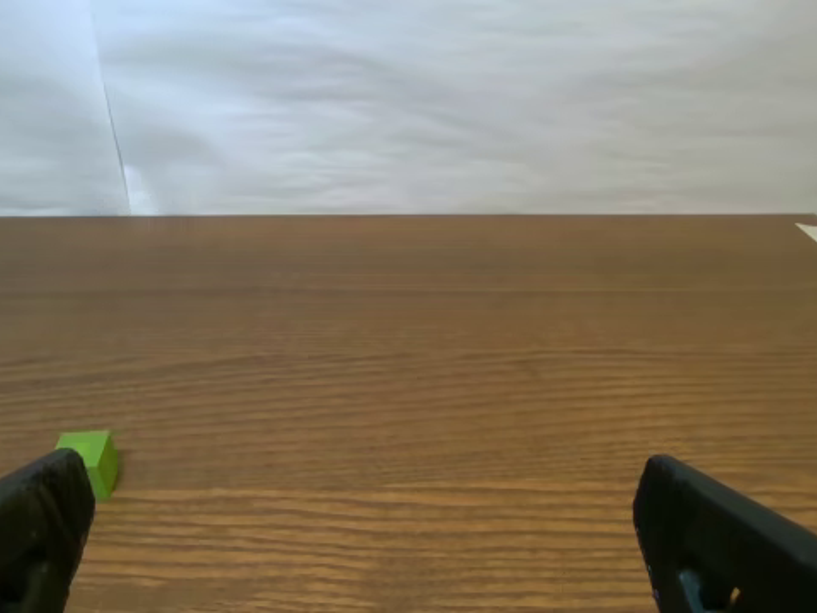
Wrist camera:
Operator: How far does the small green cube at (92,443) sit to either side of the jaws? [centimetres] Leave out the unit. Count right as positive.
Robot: -14.8
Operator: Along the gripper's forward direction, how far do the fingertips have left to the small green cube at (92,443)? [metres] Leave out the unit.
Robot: 0.156
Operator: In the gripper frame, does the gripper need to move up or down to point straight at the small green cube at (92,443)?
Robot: down
